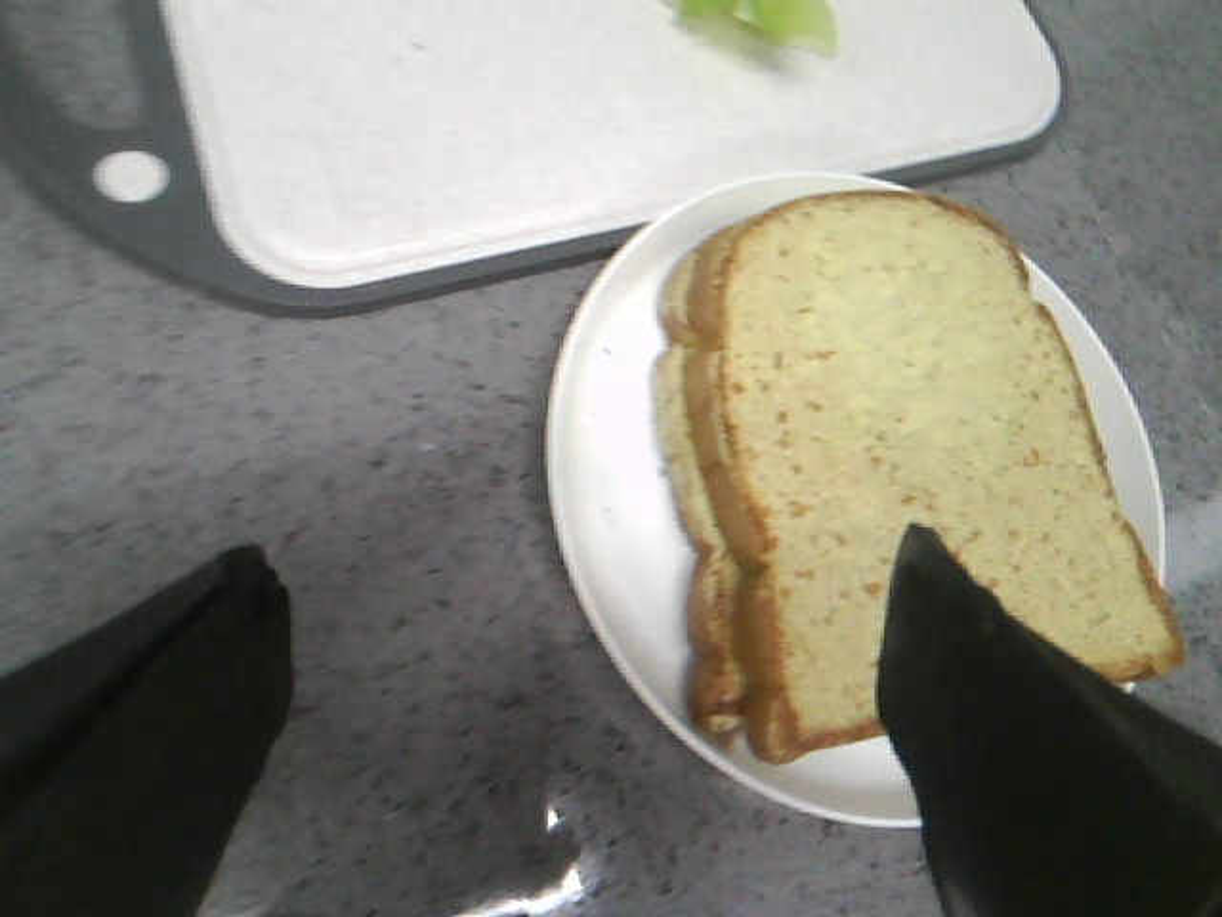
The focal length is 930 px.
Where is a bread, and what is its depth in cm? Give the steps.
Position in the image: (881, 381)
Endpoints: (694, 531), (1084, 401)
Size in the image = √((1084 − 694)² + (531 − 401)²) = 411 px
True size ≈ 11.6 cm
Distance = focal length × true size / size in the image = 930 × 11.6 / 411 = 26.2 cm
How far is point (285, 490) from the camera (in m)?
0.237
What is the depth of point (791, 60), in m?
0.326
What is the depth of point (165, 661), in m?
0.078
